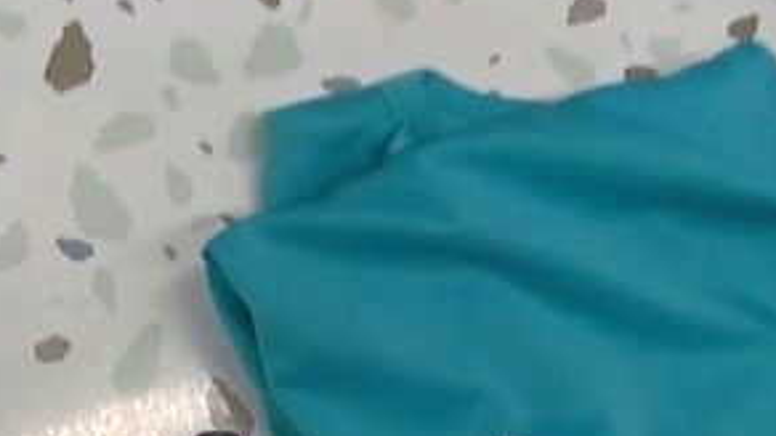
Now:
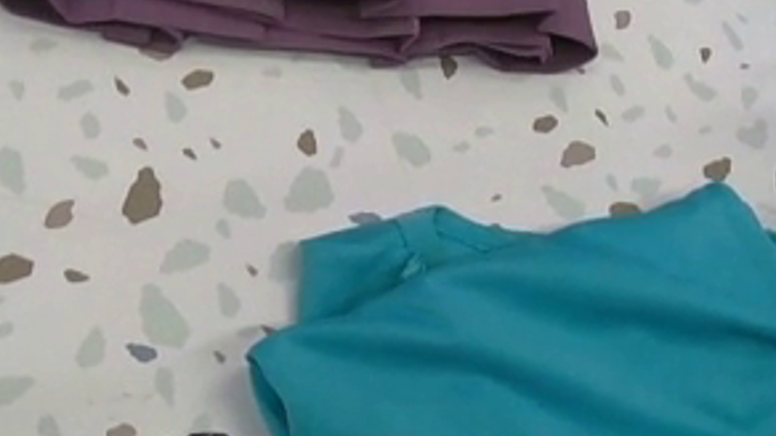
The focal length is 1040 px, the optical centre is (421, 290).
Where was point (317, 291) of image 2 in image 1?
[286, 171]
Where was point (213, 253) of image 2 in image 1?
[159, 128]
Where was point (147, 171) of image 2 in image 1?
[74, 27]
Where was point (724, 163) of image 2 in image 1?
[751, 20]
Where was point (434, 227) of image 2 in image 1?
[424, 94]
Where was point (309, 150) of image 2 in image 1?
[272, 1]
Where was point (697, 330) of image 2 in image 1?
[732, 215]
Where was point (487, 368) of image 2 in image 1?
[492, 262]
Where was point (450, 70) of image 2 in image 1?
out of view
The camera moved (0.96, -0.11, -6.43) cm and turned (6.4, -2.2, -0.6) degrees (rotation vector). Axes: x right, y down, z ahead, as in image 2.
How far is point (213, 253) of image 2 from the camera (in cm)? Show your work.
Match in image 1: (159, 128)
Lens distortion: small
With the camera's turn undone = (159, 128) rotated by (-6.4, 2.2, 0.6) degrees = (205, 244)
Shift in y = 244 - 253 = -9 px, too small to triangulate
Estimated depth: about 40.5 cm
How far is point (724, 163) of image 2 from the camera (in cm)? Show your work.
Match in image 1: (751, 20)
Lens distortion: small
With the camera's turn undone = (751, 20) rotated by (-6.4, 2.2, 0.6) degrees = (790, 142)
Shift in x = 790 - 724 = 66 px
Pixels from centre = 790 - 421 = 369 px
Depth = (focal length * move right - pixels from centre * move ahead) / shift = (1040 * 0.96 - 369 * (-6.43)) / 66 = (998.4 - (-2372.67)) / 66 = 3371.07 / 66 = 51.1 cm
